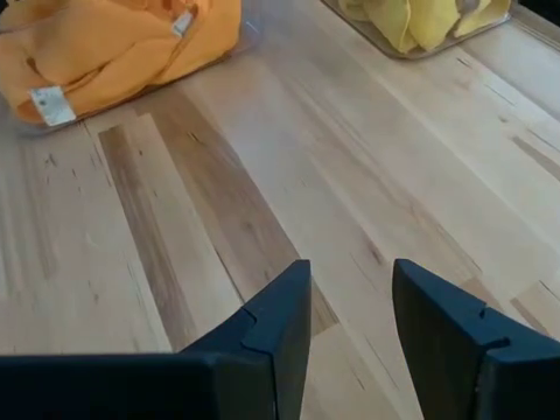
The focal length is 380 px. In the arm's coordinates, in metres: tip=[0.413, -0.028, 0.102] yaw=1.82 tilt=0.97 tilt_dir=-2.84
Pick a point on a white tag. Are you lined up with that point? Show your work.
White tag: at (48, 97)
Spot straight below the gripper: (359, 366)
Offset right in the picture ~ -0.231 m
Offset up in the picture ~ 0.192 m
Picture right, in the arm's axes = (cos(yaw), sin(yaw)) = (cos(1.82), sin(1.82)) = (-0.247, 0.969)
Picture up, in the arm's axes = (-sin(yaw), cos(yaw)) = (-0.969, -0.247)
Move = offset right * picture right + offset up * picture up = -0.231 * (-0.247, 0.969) + 0.192 * (-0.969, -0.247) = (-0.129, -0.271) m
New position = tip + move = (0.413, -0.028) + (-0.129, -0.271) = (0.284, -0.299) m
Distance to move = sqrt((-0.129)**2 + (-0.271)**2) = 0.300 m
Lined up (within 0.02 m)? 0.300 >= 0.02, so no
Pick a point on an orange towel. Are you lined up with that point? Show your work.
Orange towel: at (95, 47)
Spot straight below the gripper: (359, 366)
Offset right in the picture ~ -0.189 m
Offset up in the picture ~ 0.221 m
Picture right, in the arm's axes = (cos(yaw), sin(yaw)) = (cos(1.82), sin(1.82)) = (-0.247, 0.969)
Picture up, in the arm's axes = (-sin(yaw), cos(yaw)) = (-0.969, -0.247)
Move = offset right * picture right + offset up * picture up = -0.189 * (-0.247, 0.969) + 0.221 * (-0.969, -0.247) = (-0.167, -0.238) m
New position = tip + move = (0.413, -0.028) + (-0.167, -0.238) = (0.246, -0.266) m
Distance to move = sqrt((-0.167)**2 + (-0.238)**2) = 0.291 m
Lined up (within 0.02 m)? 0.291 >= 0.02, so no
